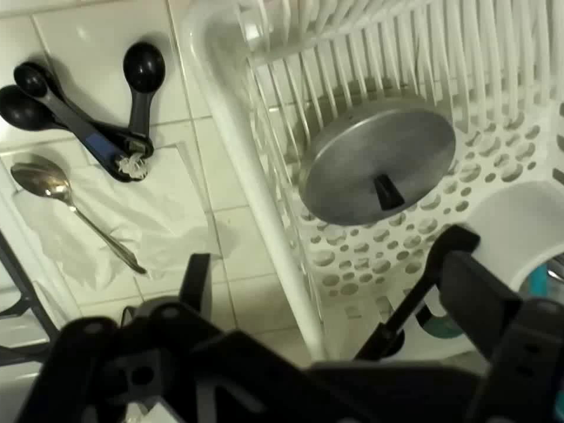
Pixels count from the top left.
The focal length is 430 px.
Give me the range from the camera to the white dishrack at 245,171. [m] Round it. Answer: 0.33 m
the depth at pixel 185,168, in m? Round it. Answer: 0.45 m
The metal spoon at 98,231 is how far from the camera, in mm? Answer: 465 mm
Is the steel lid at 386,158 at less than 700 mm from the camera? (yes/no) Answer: yes
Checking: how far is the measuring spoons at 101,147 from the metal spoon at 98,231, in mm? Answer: 112 mm
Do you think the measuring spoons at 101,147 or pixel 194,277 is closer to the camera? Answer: pixel 194,277
